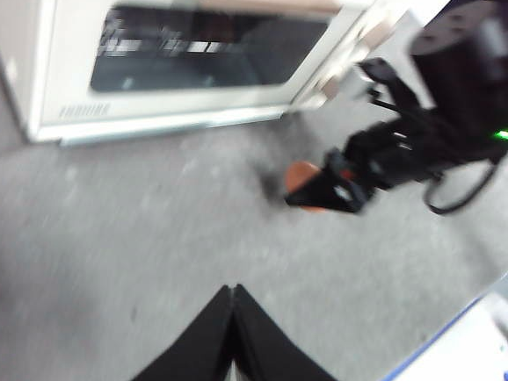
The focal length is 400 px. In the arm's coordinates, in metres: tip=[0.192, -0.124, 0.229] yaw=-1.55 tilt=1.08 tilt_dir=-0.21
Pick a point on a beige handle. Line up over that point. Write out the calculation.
Beige handle: at (264, 3)
Where the gripper would land: below the image
Error right in the image ≈ 0.026 m
Error up in the image ≈ 0.221 m
Image right, in the arm's axes = (cos(yaw), sin(yaw)) = (cos(-1.55), sin(-1.55)) = (0.021, -1.000)
Image up, in the arm's axes = (-sin(yaw), cos(yaw)) = (1.000, 0.021)
Move = error right * image right + error up * image up = 0.026 * (0.021, -1.000) + 0.221 * (1.000, 0.021) = (0.222, -0.021) m
New position = tip + move = (0.192, -0.124) + (0.222, -0.021) = (0.414, -0.145) m
Length of the move = sqrt(0.222^2 + (-0.021)^2) = 0.223 m
Already lined up (within 0.02 m)? 0.223 >= 0.02, so no
